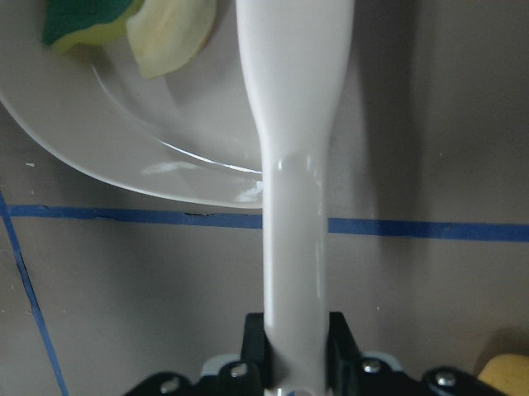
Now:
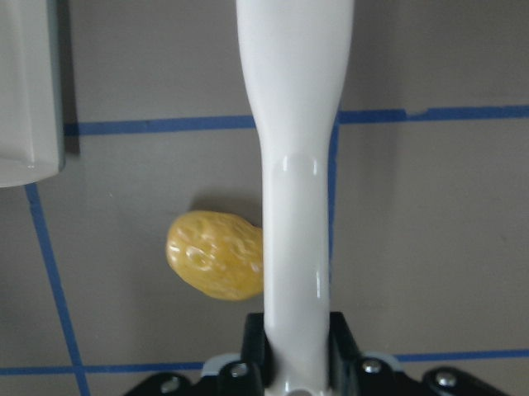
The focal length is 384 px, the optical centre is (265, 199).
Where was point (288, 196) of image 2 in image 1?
moved
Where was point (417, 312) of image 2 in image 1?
out of view
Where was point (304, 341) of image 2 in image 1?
moved
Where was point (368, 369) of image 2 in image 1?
on the gripper
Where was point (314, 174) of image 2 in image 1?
moved
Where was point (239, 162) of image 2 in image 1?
out of view
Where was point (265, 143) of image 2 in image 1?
moved
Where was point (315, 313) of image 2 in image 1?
moved
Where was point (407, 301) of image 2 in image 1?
out of view
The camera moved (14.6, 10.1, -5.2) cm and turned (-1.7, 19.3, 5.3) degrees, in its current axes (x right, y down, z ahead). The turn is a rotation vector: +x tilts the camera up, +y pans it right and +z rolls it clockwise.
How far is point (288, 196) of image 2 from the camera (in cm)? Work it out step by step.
Match in image 1: it moved, so can't triangulate
Depth by eye ≈ 14.0 cm
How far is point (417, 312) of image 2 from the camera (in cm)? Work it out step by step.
Match in image 1: out of view, so can't triangulate
Depth by eye ≈ 37.2 cm
